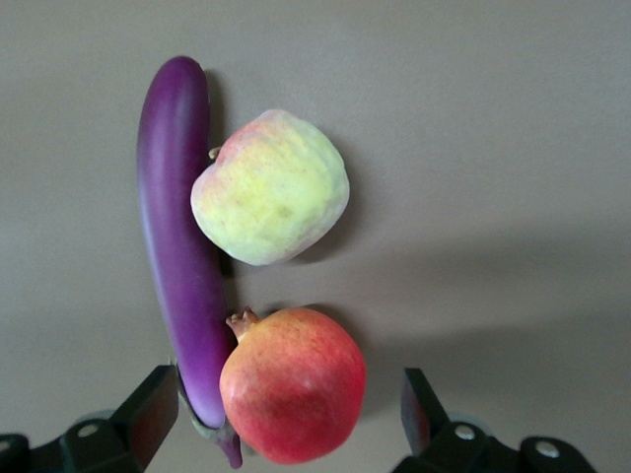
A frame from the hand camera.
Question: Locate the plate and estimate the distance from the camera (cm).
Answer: Not in the image.

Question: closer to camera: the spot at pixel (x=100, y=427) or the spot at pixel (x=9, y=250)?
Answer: spot at pixel (x=100, y=427)

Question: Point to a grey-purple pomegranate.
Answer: Grey-purple pomegranate not found.

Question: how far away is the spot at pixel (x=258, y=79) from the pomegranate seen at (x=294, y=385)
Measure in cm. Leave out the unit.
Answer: 17.7

